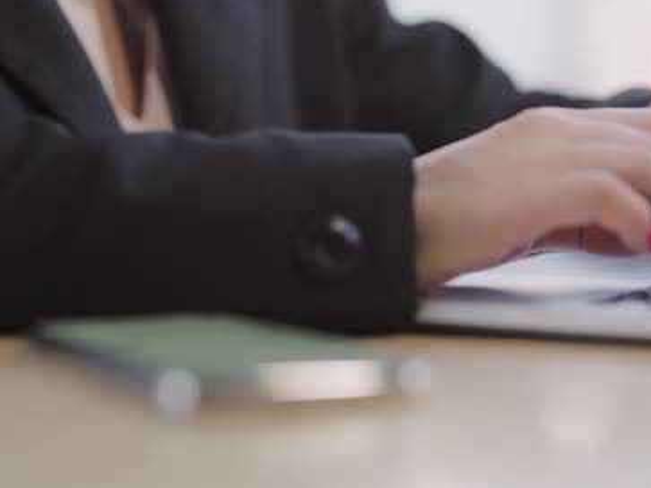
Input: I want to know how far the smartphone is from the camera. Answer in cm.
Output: 51.6
